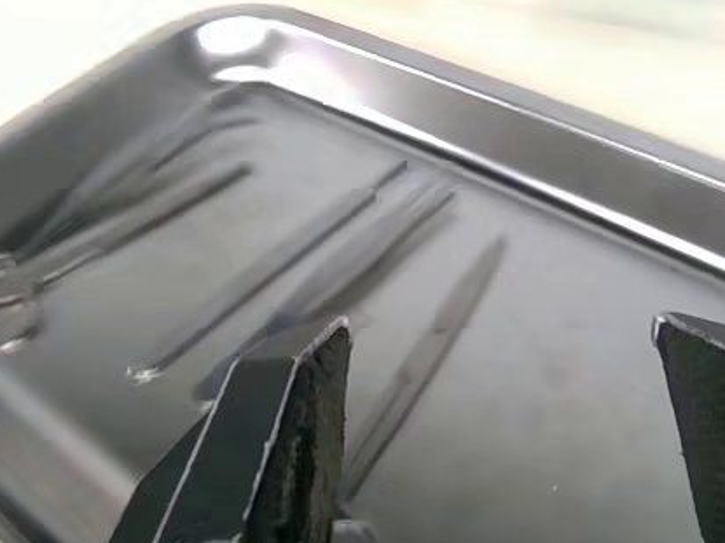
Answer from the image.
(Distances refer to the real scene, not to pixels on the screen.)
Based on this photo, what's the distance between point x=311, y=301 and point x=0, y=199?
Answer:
13 cm
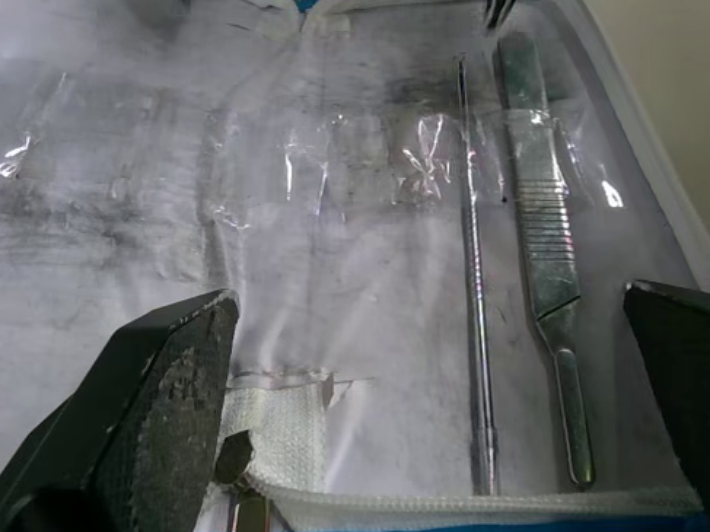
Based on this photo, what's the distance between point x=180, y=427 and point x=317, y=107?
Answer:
8 cm
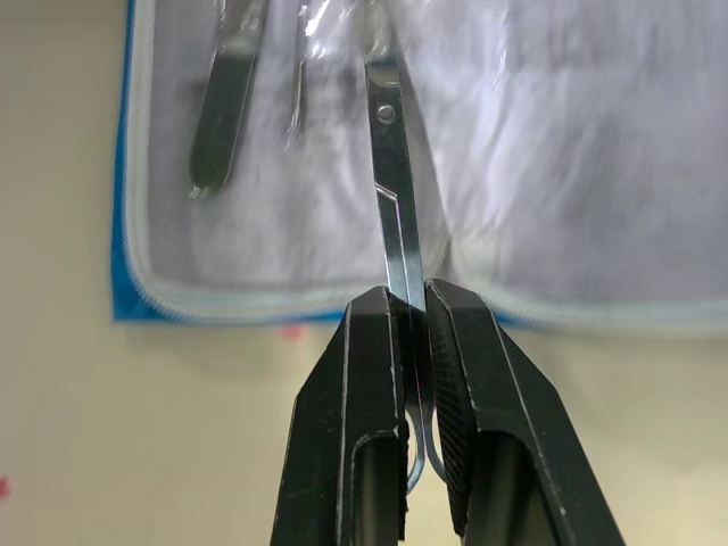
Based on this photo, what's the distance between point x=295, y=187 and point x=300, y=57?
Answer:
3 cm
